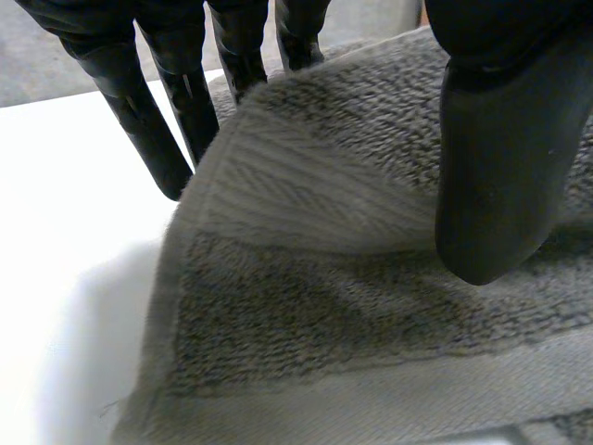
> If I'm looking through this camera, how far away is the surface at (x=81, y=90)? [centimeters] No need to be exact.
Maybe 60 centimeters.
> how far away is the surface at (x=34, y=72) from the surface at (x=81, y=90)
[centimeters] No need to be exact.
About 6 centimeters, straight-line.
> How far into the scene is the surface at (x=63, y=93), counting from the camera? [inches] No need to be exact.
Close to 23 inches.
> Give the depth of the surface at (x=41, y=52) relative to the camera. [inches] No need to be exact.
Estimated at 21 inches.
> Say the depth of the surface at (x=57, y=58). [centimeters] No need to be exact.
Depth: 56 centimeters.
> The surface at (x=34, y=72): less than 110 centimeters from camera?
Yep
